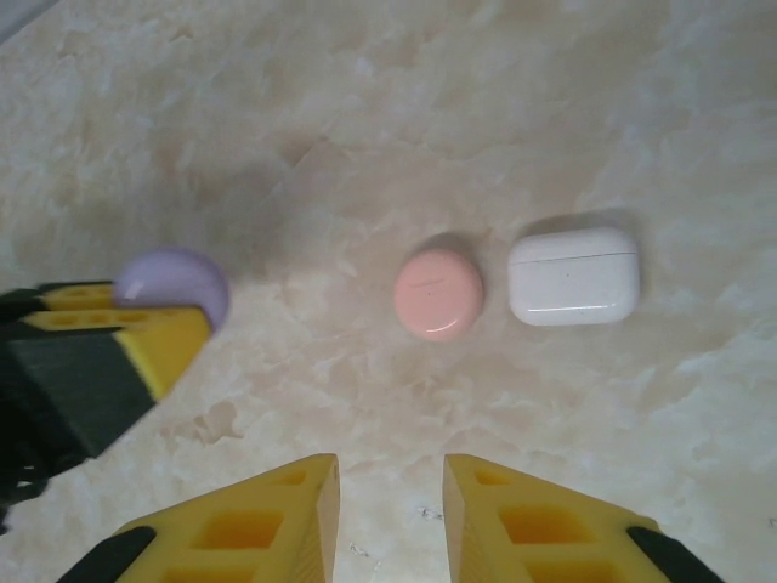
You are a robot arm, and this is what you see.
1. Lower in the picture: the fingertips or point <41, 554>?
point <41, 554>
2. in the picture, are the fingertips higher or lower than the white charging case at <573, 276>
lower
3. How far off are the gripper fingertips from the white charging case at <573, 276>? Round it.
16 centimeters
